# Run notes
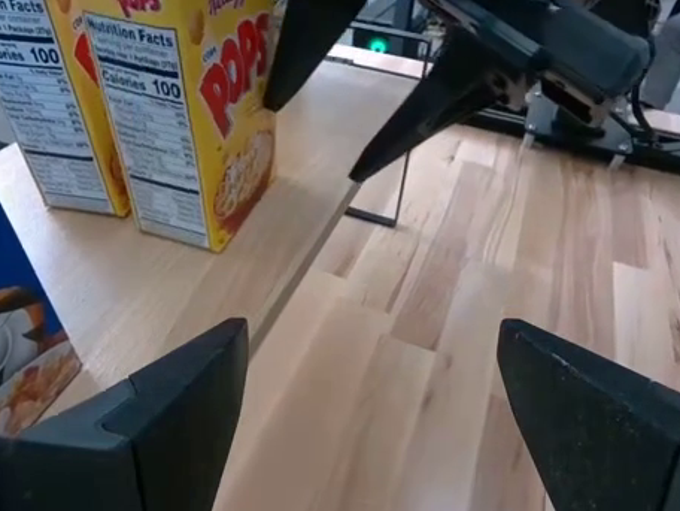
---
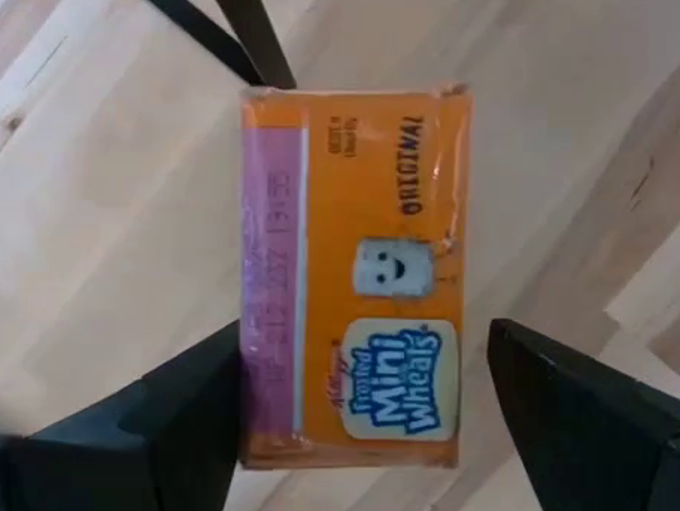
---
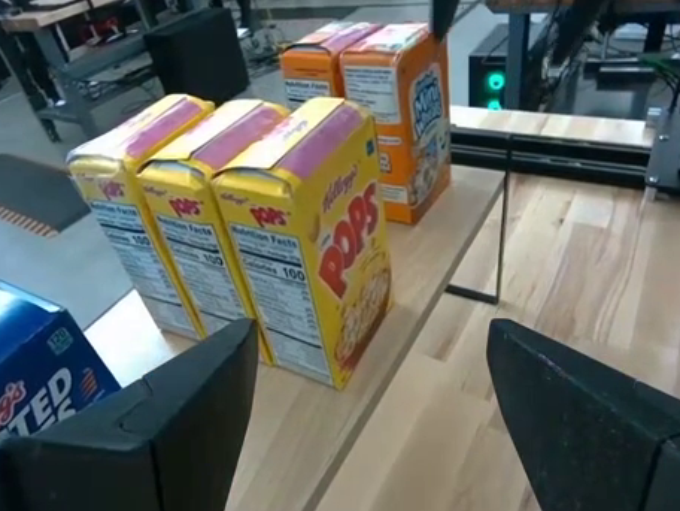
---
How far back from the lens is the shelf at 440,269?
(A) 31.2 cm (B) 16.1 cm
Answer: A
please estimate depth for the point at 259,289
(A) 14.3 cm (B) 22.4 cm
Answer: B
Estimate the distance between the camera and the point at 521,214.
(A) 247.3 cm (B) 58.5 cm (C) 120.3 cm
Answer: B
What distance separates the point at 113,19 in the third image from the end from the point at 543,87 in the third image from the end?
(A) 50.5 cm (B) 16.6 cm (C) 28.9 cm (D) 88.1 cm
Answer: B
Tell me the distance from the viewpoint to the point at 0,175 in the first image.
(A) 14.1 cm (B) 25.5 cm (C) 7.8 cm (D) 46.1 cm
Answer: B
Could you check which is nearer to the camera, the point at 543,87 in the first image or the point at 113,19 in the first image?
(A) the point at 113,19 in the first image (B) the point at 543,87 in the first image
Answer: A
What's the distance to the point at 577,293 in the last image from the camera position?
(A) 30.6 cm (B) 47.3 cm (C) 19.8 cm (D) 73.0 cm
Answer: B
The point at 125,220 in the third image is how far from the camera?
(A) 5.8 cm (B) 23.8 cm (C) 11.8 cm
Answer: B
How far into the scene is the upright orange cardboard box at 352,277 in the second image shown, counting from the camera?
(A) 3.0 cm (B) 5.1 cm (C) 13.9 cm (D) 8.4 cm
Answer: D
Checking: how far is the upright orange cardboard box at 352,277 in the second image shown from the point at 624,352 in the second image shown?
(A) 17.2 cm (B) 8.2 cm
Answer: A
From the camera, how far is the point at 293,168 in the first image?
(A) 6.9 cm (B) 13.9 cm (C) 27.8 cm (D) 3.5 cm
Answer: C
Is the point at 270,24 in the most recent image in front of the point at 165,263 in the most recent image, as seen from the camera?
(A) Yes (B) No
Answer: B
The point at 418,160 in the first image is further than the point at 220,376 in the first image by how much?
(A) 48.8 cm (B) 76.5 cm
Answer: A
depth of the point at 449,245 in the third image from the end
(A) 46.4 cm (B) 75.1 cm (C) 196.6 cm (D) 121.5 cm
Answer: A
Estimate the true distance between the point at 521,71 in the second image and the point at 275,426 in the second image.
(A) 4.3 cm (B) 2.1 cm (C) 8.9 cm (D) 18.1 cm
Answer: D
